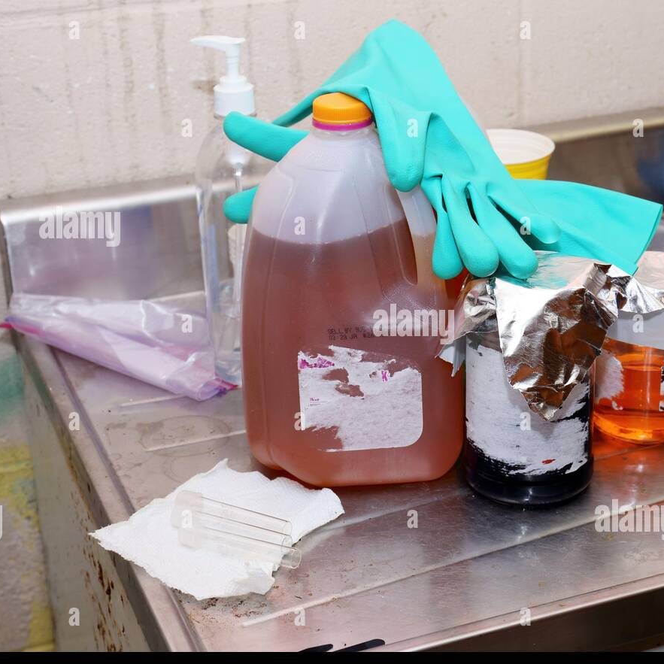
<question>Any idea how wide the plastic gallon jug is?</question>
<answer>Approximately 13cm.</answer>
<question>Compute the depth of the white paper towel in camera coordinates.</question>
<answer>Approximately 106cm.</answer>
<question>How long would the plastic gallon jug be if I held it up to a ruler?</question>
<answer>Approximately 25cm.</answer>
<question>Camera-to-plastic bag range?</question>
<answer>Approximately 133cm.</answer>
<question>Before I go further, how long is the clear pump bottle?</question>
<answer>Approximately 27cm.</answer>
